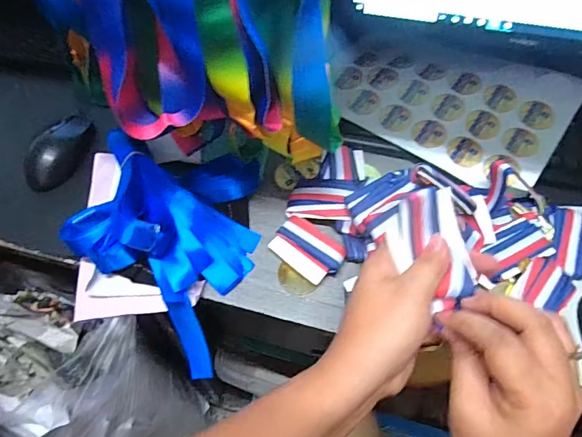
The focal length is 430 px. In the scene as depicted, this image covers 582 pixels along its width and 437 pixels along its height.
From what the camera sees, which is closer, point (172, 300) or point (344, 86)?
point (172, 300)

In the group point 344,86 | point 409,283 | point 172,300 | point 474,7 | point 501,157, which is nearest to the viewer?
point 409,283

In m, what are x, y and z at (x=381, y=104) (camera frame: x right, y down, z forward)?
(0.116, -0.147, 0.551)

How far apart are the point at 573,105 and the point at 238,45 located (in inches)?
17.28

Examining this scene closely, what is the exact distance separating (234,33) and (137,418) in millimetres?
606

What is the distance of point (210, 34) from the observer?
0.981ft

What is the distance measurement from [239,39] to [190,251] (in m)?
0.212

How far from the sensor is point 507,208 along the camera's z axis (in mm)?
474

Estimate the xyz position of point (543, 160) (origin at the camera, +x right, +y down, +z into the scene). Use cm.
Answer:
(29.3, -6.7, 49.8)

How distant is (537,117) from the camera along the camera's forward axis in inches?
20.63

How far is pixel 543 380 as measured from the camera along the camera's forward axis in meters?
0.237

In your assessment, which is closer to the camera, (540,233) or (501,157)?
(540,233)

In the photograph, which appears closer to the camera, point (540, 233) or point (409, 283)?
point (409, 283)

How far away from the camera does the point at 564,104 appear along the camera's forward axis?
0.524 metres

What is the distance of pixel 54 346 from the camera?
1.745ft

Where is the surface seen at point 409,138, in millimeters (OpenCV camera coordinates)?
(145, -98, 527)

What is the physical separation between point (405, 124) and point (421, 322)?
0.329 metres

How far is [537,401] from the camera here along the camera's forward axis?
0.234 meters

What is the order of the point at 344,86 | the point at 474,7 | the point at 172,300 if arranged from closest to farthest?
the point at 172,300, the point at 344,86, the point at 474,7

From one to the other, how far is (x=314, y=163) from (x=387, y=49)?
0.717ft

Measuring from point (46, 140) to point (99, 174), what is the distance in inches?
3.02

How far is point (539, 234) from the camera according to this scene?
44.5 cm

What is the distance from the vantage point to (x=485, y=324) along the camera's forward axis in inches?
10.16
